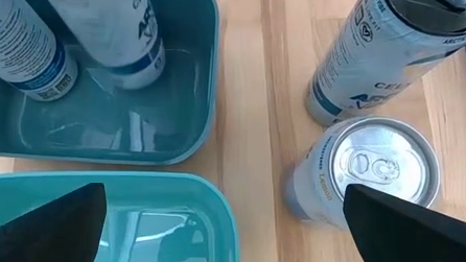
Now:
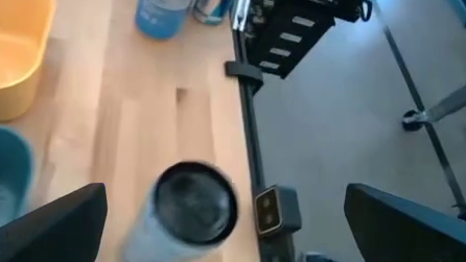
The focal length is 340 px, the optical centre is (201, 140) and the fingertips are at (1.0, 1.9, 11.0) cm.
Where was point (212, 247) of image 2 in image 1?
[465, 39]
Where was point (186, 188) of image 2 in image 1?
out of view
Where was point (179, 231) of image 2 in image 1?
[417, 24]
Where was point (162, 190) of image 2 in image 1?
out of view
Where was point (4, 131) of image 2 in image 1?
out of view
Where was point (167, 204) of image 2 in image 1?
out of view
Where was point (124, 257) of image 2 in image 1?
[316, 99]
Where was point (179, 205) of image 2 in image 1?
out of view
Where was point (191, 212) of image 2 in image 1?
out of view
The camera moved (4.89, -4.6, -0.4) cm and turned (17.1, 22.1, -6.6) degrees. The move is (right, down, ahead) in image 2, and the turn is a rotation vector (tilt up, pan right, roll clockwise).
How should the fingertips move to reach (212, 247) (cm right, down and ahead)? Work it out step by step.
In image 1: (465, 39)
Lens distortion: small
Without the rotation = (465, 39) rotated by (-17.1, -22.1, 6.6) degrees = (295, 170)
Parallax in x = 295 − 212 = 83 px
Pixels from centre = 295 − 201 = 94 px
Depth = (focal length × move right − pixels from centre × move ahead) ÷ parallax = (340 × 4.89 − 94 × (-0.4)) ÷ 83 = (1662.6 − (-37.6)) ÷ 83 = 1700.2 ÷ 83 = 20.5 cm
Right of the camera = (x − centre x) × depth ÷ focal length = (212 − 201) × 20.5 ÷ 340 = 0.7 cm
Down from the camera = (y − centre y) × depth ÷ focal length = (247 − 140) × 20.5 ÷ 340 = 6.5 cm
Offset = (right, down, depth) − fingertips = (0.7, 6.5, 20.5) − (1.0, 1.9, 11.0) = (-0.3, 4.6, 9.5) cm
Between the fingers? no
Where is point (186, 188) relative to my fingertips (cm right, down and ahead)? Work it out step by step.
In image 1: out of view, so can't triangulate
Estimated depth ≈ 20.6 cm
Right of the camera = (x − centre x) × depth ÷ focal length = (186 − 201) × 20.6 ÷ 340 = -0.9 cm
Down from the camera = (y − centre y) × depth ÷ focal length = (188 − 140) × 20.6 ÷ 340 = 2.9 cm
Offset = (right, down, depth) − fingertips = (-0.9, 2.9, 20.6) − (1.0, 1.9, 11.0) = (-1.9, 1.0, 9.6) cm
Between the fingers? no
